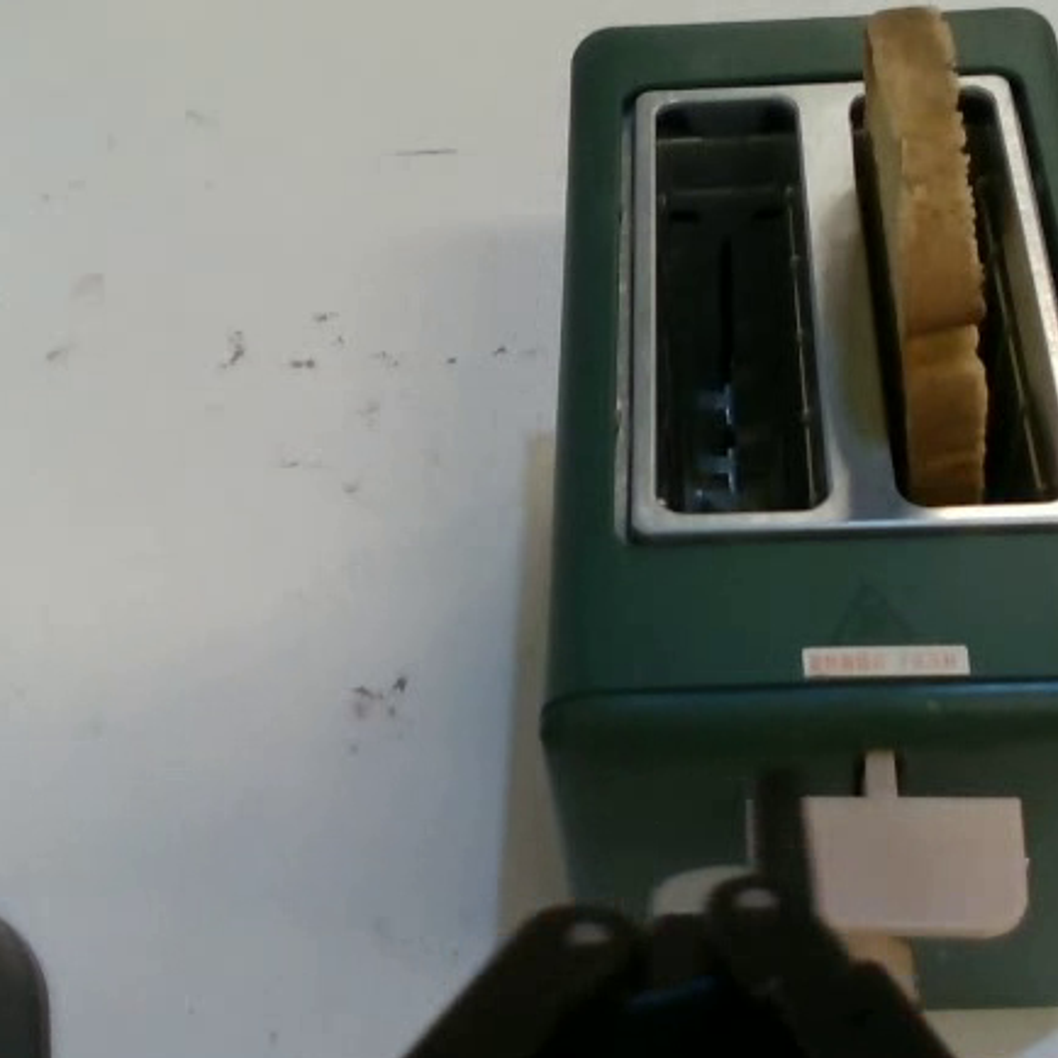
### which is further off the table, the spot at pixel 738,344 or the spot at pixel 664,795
It's the spot at pixel 664,795.

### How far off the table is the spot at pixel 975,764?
Its height is 151 mm.

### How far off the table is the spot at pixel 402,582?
Its height is 0 mm.

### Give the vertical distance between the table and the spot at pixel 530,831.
Its height is 0 mm.

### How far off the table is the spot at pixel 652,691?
Its height is 166 mm.

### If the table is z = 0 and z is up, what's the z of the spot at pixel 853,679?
It's 167 mm up.

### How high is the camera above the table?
It's 402 mm up.

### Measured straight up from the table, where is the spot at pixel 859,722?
Its height is 164 mm.

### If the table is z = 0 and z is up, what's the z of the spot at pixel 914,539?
It's 168 mm up.

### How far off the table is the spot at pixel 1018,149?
It's 167 mm up.

